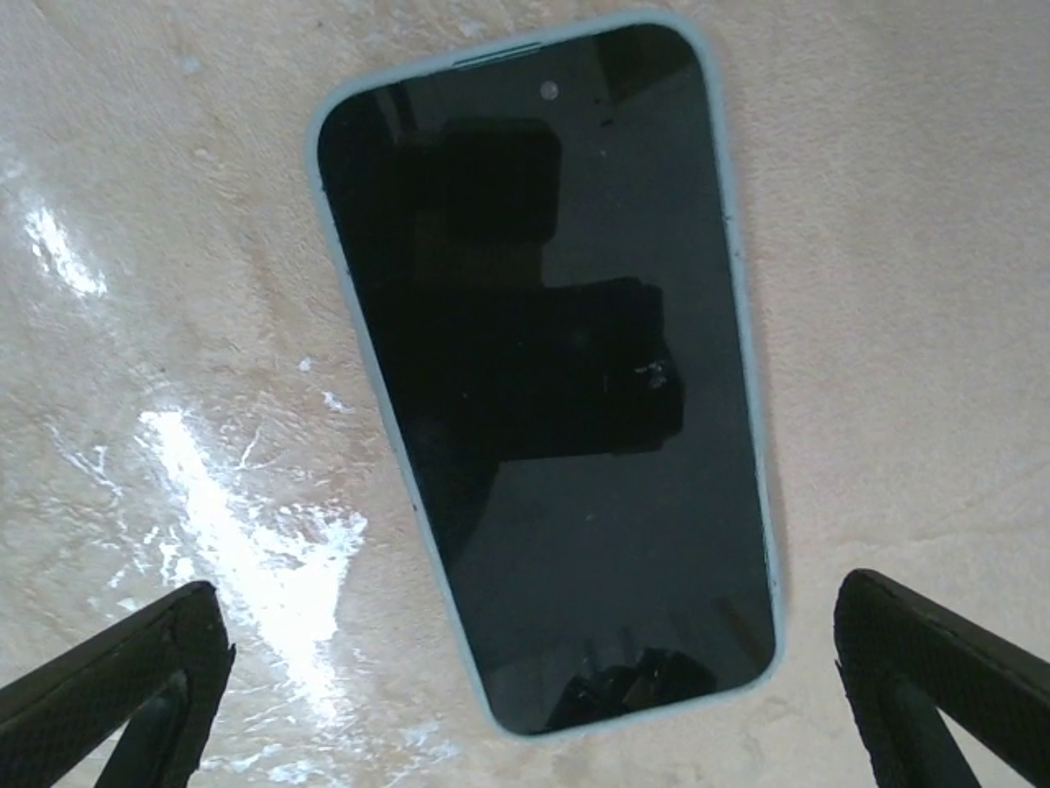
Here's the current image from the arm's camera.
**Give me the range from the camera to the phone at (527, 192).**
0.121 meters.

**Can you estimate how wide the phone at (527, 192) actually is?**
0.078 meters.

